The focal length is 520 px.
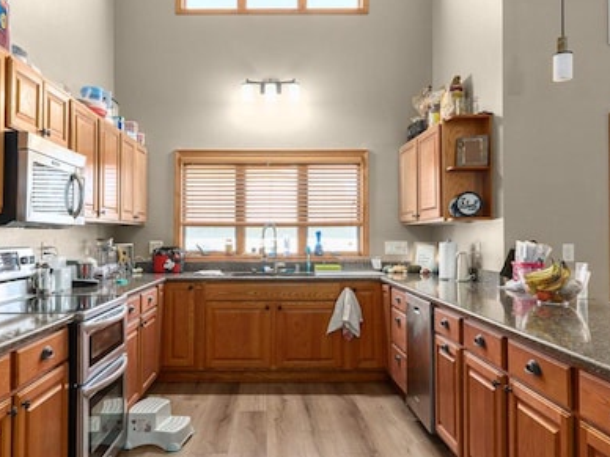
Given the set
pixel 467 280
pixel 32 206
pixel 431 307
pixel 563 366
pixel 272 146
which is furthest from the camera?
pixel 272 146

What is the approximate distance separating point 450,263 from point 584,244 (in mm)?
890

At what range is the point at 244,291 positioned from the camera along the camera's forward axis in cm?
430

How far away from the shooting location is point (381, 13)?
5.15m

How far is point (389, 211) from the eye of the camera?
511cm

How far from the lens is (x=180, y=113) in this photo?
16.4ft

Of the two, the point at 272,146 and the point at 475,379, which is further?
the point at 272,146

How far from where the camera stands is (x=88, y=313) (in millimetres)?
2289

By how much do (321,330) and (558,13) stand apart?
288 cm

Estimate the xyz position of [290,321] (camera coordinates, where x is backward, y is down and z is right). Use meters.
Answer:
(-4.32, 0.77, -0.13)

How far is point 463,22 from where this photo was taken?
171 inches

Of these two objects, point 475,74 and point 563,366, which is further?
point 475,74

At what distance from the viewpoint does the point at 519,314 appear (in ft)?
7.51

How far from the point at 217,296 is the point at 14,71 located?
243cm

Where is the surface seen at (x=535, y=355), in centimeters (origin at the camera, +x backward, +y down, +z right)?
(-188, 45, 80)

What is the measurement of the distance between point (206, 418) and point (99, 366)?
1.22 meters

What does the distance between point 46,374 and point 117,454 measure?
1.04 m

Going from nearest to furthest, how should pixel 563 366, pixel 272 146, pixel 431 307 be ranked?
pixel 563 366 → pixel 431 307 → pixel 272 146

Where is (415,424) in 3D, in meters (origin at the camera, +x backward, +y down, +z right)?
(-3.44, 1.28, 0.71)

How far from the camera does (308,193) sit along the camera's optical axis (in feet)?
16.8

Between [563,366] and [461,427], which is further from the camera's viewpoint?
[461,427]

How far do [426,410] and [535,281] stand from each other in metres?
1.07

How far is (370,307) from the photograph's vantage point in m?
4.38
